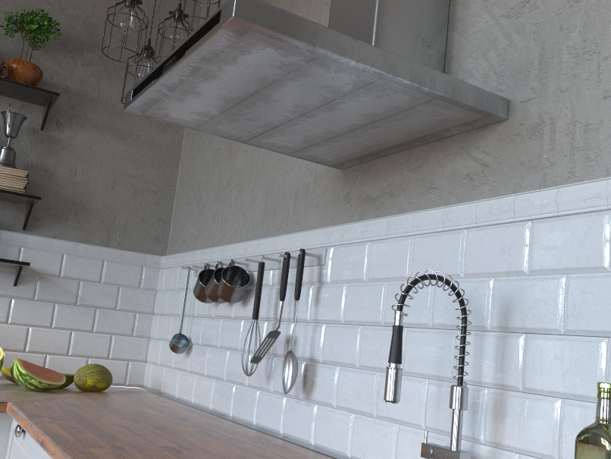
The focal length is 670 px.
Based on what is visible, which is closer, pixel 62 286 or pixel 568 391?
pixel 568 391

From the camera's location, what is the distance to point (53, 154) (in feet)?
10.7

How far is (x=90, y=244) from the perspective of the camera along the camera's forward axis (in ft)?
10.9

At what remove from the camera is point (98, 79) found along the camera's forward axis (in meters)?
3.42

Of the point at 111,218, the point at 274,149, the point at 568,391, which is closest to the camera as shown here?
the point at 568,391

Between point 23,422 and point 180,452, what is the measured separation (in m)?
0.61

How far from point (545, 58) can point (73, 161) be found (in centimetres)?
247

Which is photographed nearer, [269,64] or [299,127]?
[269,64]

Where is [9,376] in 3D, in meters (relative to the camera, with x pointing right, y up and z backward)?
(-1.24, -0.62, -2.82)

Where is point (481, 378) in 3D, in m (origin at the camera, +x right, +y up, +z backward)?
(0.38, -0.32, -1.45)

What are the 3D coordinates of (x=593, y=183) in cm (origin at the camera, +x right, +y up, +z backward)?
(56, 9, -129)

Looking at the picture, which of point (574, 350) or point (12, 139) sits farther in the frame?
point (12, 139)

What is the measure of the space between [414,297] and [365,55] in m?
0.63

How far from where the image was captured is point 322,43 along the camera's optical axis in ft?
4.34

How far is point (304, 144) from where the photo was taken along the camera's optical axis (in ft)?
6.38

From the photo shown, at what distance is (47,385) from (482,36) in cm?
203

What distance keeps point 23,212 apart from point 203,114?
1771mm

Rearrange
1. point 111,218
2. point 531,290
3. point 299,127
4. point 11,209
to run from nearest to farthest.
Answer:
1. point 531,290
2. point 299,127
3. point 11,209
4. point 111,218

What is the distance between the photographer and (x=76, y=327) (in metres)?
3.21

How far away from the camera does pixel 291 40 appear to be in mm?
1297

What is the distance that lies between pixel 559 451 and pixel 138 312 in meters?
2.50

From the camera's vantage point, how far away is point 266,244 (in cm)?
245

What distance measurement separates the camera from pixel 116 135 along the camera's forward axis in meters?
3.44
